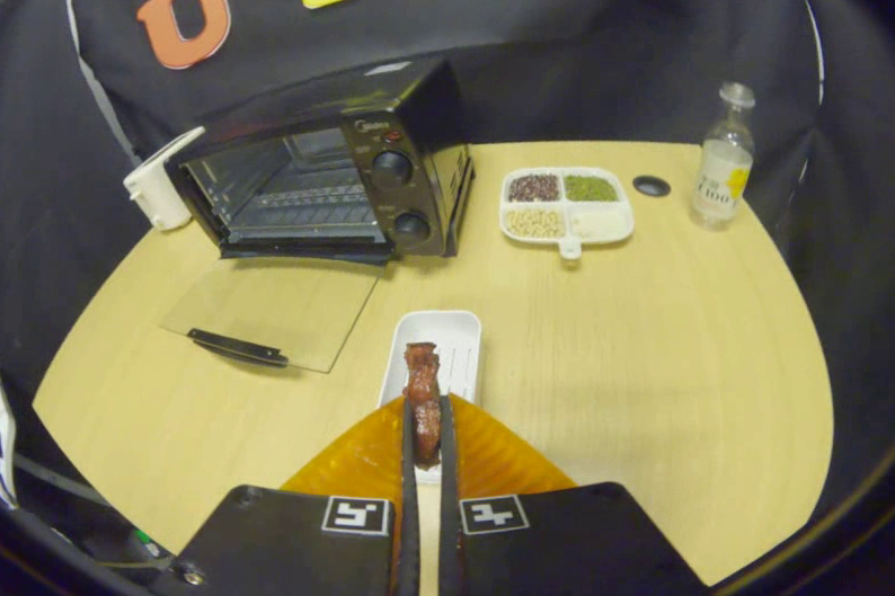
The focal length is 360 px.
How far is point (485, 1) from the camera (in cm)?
47.0
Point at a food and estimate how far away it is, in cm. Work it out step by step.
Location: (526, 221)
Edge pixels: (505, 223), (563, 223)
Apparent span = 563 − 505 = 58 px
Physical span ≈ 6.7 cm
Distance = focal length × physical span / apparent span = 360 × 6.7 / 58 = 41.6 cm
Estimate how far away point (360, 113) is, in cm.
27.7
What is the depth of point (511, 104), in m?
0.614
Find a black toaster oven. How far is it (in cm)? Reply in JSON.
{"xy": [321, 174], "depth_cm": 54.1}
